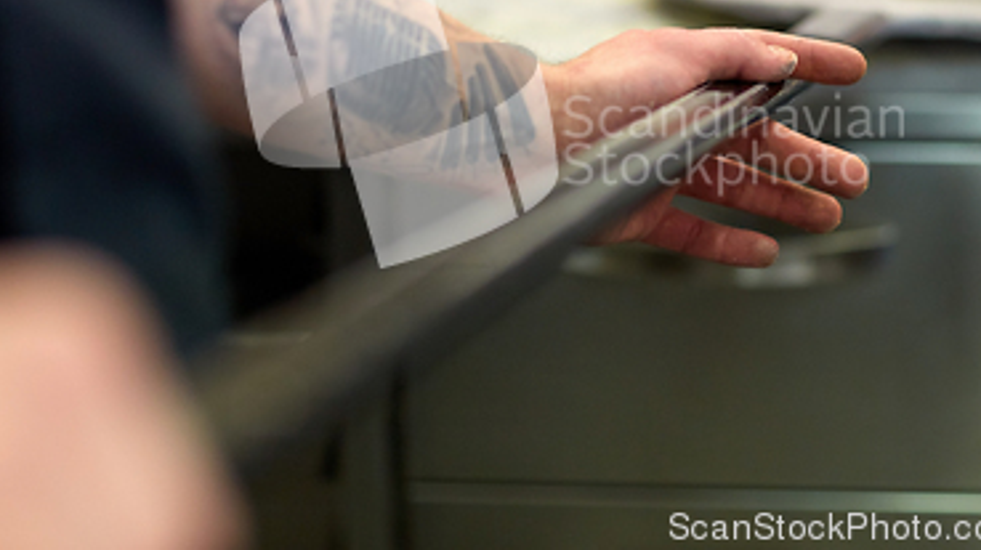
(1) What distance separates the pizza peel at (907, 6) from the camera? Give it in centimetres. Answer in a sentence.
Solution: The range from the camera to the pizza peel at (907, 6) is 113.6 cm.
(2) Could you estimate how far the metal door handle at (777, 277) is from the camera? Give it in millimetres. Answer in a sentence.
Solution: The metal door handle at (777, 277) sits 1058 mm from the camera.
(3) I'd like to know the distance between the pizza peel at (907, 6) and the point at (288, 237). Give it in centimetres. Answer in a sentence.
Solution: The direct distance between the pizza peel at (907, 6) and the point at (288, 237) works out to 39.2 cm.
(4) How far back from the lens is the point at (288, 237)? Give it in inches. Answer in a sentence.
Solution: From where the picture was taken, the point at (288, 237) is about 39.0 in away.
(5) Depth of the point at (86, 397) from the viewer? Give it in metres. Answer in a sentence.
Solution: The distance between the lens and the point at (86, 397) is 0.551 m.
